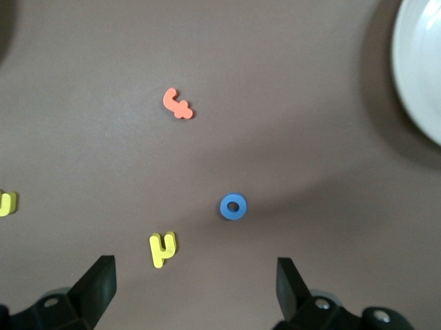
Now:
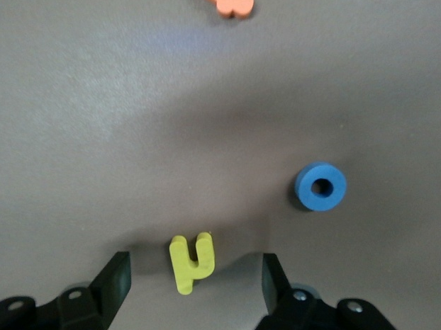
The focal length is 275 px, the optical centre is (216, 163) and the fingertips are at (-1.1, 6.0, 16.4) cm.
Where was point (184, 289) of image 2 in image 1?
[158, 265]
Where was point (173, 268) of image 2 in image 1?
[151, 252]
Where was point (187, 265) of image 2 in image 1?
[159, 250]
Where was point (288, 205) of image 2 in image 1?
[216, 216]
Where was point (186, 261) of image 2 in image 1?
[159, 248]
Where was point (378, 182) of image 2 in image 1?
[266, 203]
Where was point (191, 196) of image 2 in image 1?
[163, 211]
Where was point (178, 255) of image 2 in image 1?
[154, 245]
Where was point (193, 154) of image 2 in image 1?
[164, 188]
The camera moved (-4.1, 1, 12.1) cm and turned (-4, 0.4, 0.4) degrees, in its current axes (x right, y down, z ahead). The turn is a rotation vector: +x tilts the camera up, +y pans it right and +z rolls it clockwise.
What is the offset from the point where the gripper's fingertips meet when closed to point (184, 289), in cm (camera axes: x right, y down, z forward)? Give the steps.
Same point in image 1: (158, 265)
Lens distortion: small
With the camera's turn undone = (158, 265) rotated by (4, -0.4, -0.4) degrees = (158, 244)
Shift in y = 244 - 289 = -45 px
Pixels from centre = 244 - 163 = 81 px
Depth = (focal length * move down - pixels from centre * move ahead) / shift = (275 * 1 - 81 * 12.1) / (-45) = (275 - 980.1) / (-45) = -705.1 / (-45) = 15.7 cm
Right of the camera = (x - centre x) * depth / focal length = (184 - 216) * 15.7 / 275 = -1.8 cm
Down from the camera = (y - centre y) * depth / focal length = (289 - 163) * 15.7 / 275 = 7.2 cm
From the fingertips = (right, down, depth) - fingertips = (-1.8, 7.2, 15.7) - (-1.1, 6.0, 16.4) = (-0.7, 1.2, -0.7) cm
Would closing now pinch that exact spot? maybe
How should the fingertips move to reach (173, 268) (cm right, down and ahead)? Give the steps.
Same point in image 1: (151, 252)
Lens distortion: small
With the camera's turn undone = (151, 252) rotated by (4, -0.4, -0.4) degrees = (151, 232)
Shift in y = 232 - 268 = -36 px
Pixels from centre = 232 - 163 = 69 px
Depth = (focal length * move down - pixels from centre * move ahead) / shift = (275 * 1 - 69 * 12.1) / (-36) = (275 - 834.9) / (-36) = -559.9 / (-36) = 15.6 cm
Right of the camera = (x - centre x) * depth / focal length = (173 - 216) * 15.6 / 275 = -2.4 cm
Down from the camera = (y - centre y) * depth / focal length = (268 - 163) * 15.6 / 275 = 6.0 cm
From the fingertips = (right, down, depth) - fingertips = (-2.4, 6.0, 15.6) - (-1.1, 6.0, 16.4) = (-1.3, 0.0, -0.8) cm
Would closing now pinch that exact spot? yes
